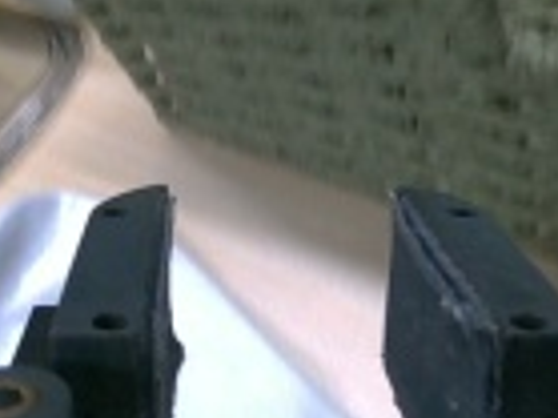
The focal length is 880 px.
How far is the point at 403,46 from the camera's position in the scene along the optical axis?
0.187m

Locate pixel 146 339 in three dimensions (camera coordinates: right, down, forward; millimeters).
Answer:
(-11, 11, 73)

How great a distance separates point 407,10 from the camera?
17.5cm

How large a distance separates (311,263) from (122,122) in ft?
0.352

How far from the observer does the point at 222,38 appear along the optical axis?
231mm

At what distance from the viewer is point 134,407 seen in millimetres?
73

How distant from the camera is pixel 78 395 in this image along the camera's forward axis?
0.236ft

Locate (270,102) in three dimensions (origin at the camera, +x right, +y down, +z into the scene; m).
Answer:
(-0.003, -0.030, 0.243)

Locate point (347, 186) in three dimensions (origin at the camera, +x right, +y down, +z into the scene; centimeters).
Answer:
(1.9, -0.7, 25.7)

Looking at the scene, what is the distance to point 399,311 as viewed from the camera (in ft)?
0.317

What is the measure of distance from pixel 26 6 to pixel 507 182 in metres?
0.262

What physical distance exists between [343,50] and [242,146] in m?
0.085

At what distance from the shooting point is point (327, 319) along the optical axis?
238 millimetres

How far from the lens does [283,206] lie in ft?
0.872

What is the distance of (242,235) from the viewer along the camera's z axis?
266 mm

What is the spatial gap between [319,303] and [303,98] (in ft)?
0.184

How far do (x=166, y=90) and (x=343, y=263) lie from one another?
0.276 ft

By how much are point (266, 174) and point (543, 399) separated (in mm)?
205

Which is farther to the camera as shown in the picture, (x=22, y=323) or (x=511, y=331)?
(x=22, y=323)
